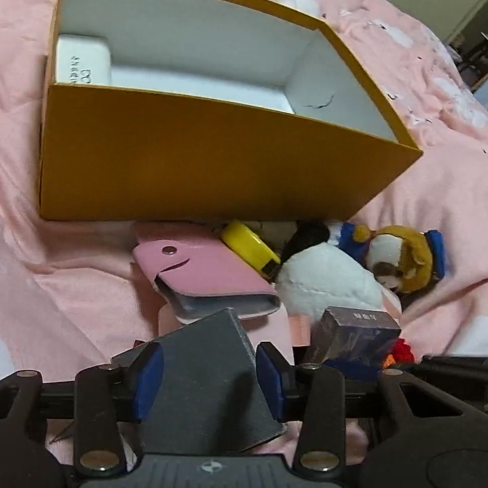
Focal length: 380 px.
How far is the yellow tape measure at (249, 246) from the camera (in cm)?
27.5
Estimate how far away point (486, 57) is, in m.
2.734
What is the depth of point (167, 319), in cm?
21.9
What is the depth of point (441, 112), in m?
0.593
